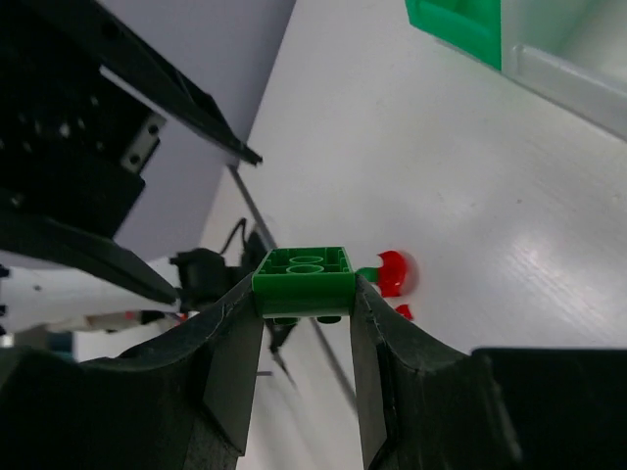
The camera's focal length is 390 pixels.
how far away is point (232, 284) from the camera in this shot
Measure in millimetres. In this image, the depth of point (232, 284) is roughly 565 millimetres.
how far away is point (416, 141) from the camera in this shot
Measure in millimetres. In this image, the depth of point (416, 141) is roughly 388 millimetres.
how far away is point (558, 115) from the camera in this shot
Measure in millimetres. In this image, the depth of point (558, 115) is roughly 279 millimetres.
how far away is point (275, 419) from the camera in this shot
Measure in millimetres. In this image, the depth of point (275, 419) is roughly 601 millimetres.
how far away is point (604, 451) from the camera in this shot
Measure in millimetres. In this image, the depth of point (604, 451) is roughly 29 millimetres.
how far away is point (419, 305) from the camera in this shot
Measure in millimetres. In this image, the depth of point (419, 305) is roughly 375 millimetres.
